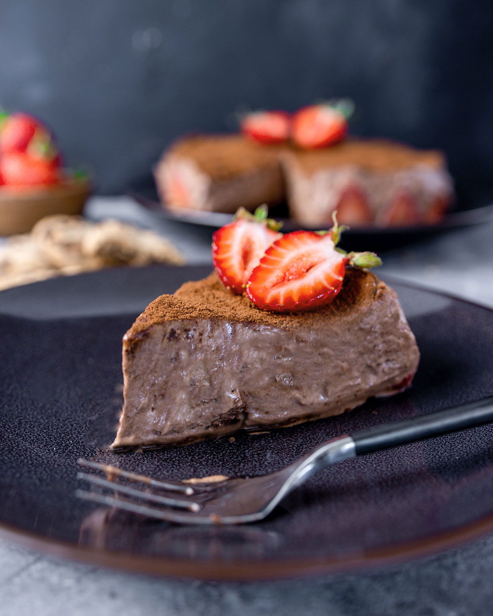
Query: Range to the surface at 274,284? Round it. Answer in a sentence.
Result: It's 30cm away.
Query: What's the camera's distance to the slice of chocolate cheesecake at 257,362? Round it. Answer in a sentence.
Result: It's roughly 30cm from the lens.
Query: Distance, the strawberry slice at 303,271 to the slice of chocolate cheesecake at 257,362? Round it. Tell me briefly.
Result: About 3cm, straight-line.
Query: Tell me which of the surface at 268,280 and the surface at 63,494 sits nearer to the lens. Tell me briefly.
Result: The surface at 63,494, I think.
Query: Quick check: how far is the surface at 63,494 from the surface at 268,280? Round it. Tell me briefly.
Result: Around 9cm, point to point.
